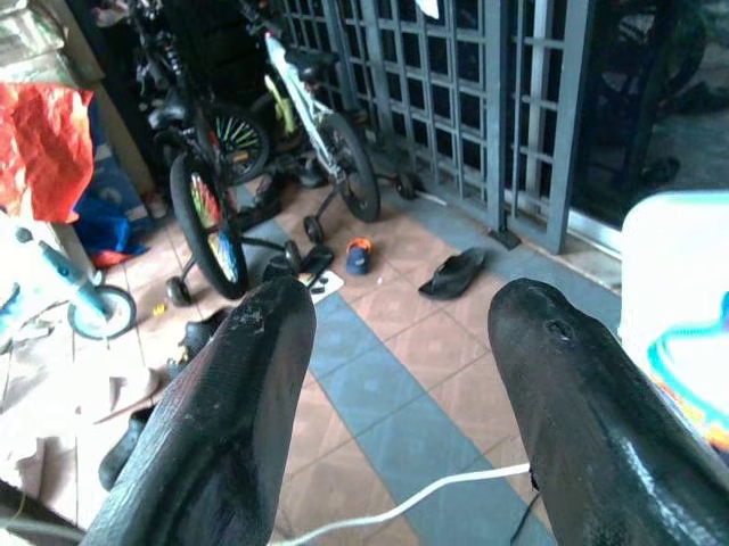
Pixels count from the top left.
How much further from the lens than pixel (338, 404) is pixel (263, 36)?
~548 mm
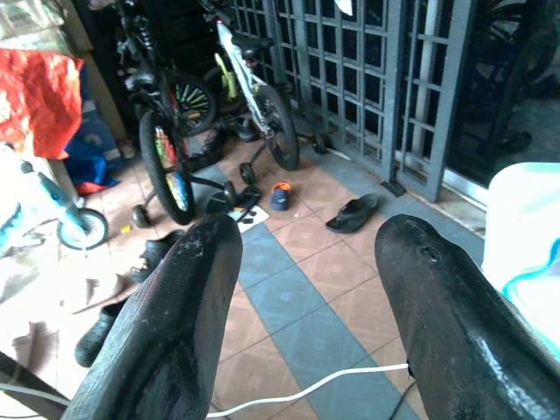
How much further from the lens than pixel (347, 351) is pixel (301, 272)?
~206 mm
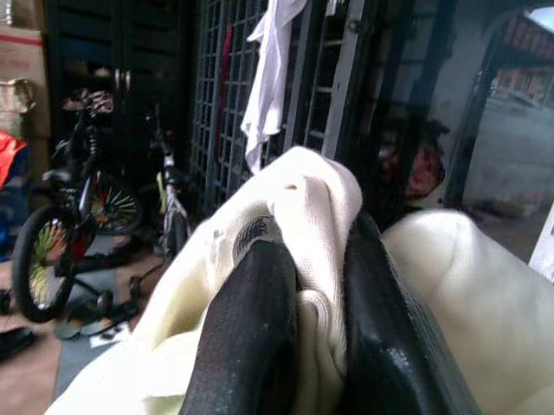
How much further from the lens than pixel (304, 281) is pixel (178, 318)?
~26 mm
